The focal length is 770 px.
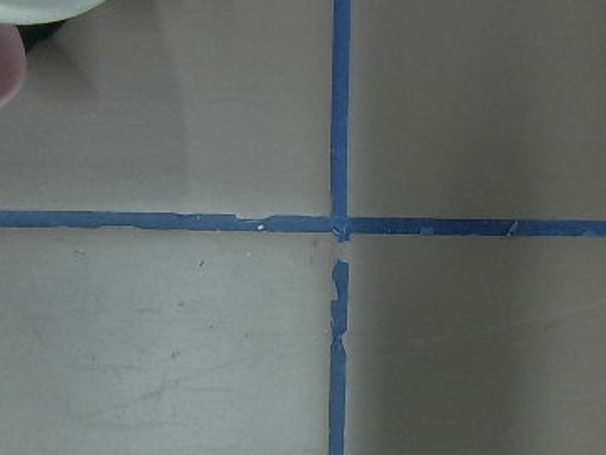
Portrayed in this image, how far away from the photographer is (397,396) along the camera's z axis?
1.565 ft

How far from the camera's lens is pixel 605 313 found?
464 mm

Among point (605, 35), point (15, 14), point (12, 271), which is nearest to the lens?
point (15, 14)

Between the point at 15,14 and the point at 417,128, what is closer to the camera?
the point at 15,14

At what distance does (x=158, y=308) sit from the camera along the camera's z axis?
0.481m

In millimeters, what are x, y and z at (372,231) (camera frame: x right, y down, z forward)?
(43, 3, 469)

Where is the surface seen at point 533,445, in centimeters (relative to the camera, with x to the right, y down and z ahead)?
(14.7, 13.9, 47.4)

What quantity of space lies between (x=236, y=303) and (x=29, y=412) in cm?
15.0

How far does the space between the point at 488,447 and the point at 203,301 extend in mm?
203

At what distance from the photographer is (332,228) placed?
1.544 ft

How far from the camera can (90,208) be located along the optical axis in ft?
1.568

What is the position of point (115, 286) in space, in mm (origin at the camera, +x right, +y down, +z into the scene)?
(-115, 37, 481)

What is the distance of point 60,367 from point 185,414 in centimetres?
8.2

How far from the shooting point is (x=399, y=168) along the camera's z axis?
46.5 centimetres

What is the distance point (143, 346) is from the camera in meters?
0.483

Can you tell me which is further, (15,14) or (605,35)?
(605,35)

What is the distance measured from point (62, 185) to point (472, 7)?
26.5cm

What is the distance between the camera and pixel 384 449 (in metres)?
0.480

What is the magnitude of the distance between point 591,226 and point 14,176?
35.0 centimetres

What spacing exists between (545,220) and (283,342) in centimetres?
17.8

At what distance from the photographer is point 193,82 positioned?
18.43 inches

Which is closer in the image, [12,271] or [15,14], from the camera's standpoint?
[15,14]

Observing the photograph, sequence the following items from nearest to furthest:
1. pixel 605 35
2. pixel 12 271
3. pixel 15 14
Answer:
pixel 15 14 < pixel 605 35 < pixel 12 271
